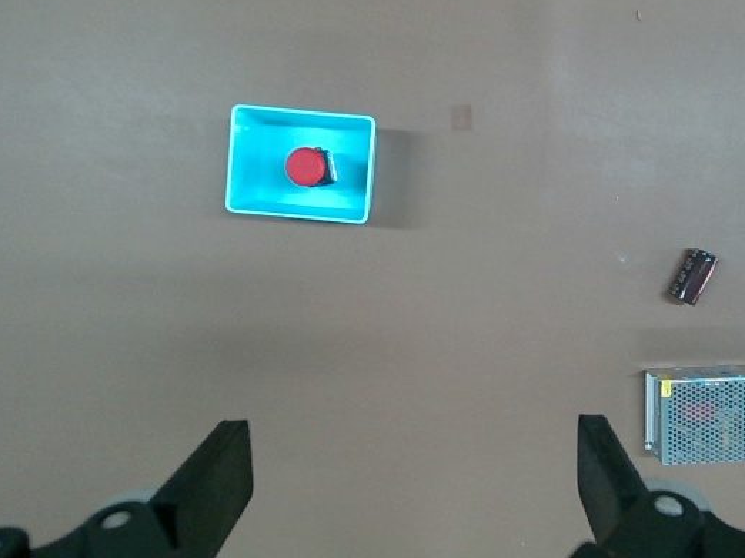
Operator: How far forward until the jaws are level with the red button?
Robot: 39.0 cm.
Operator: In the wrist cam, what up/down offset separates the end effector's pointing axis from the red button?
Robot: Up: 8.4 cm.
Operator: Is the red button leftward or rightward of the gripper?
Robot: Left.
